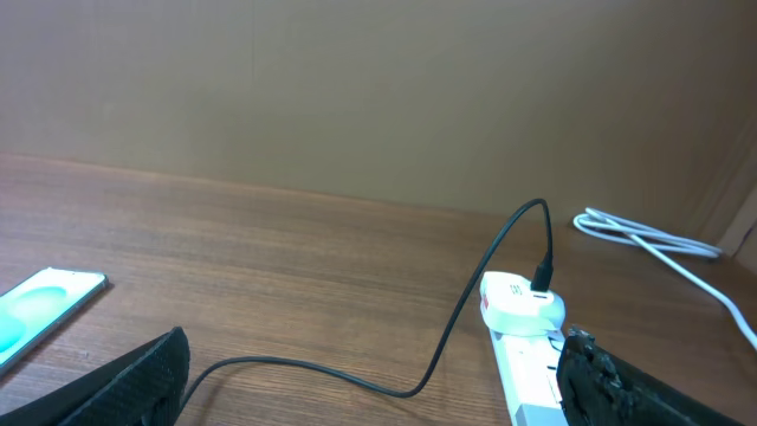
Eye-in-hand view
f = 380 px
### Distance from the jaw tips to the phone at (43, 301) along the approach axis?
approx. 20.1 centimetres

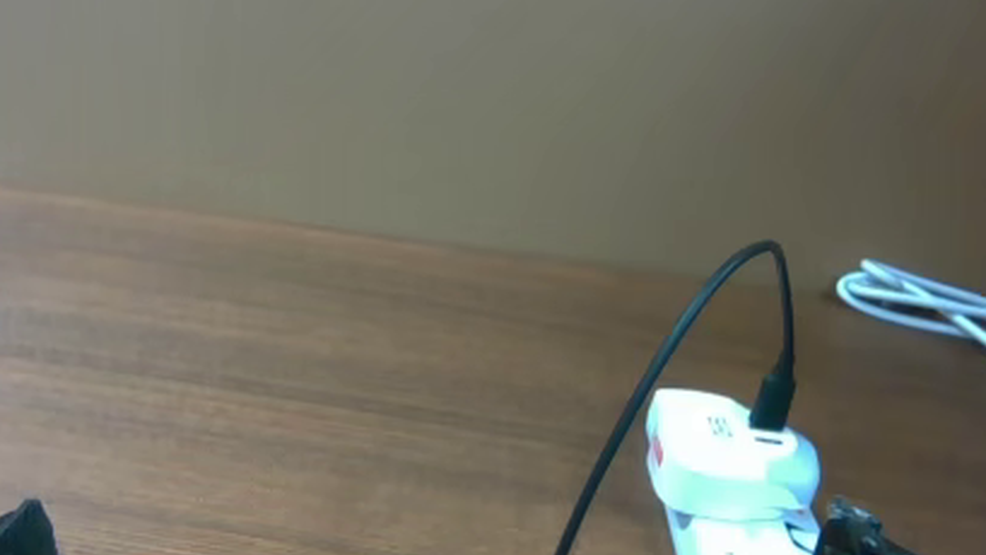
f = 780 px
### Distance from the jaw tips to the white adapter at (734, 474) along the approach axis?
approx. 19.4 centimetres

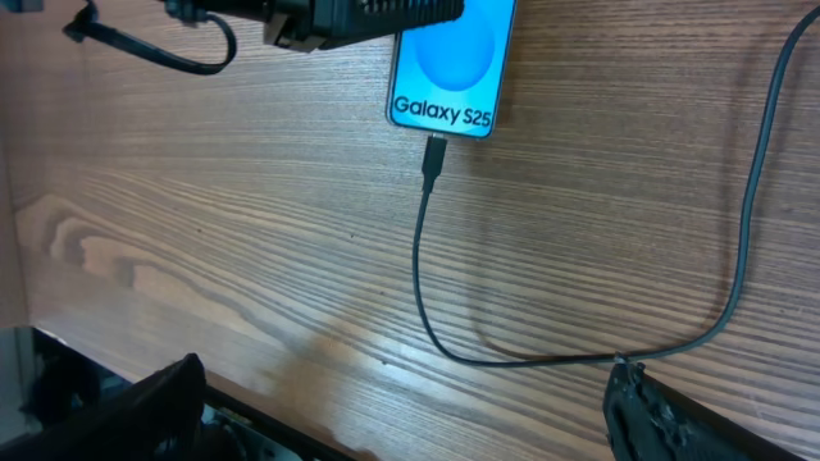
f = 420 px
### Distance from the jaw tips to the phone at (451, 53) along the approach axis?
approx. 19.0 centimetres

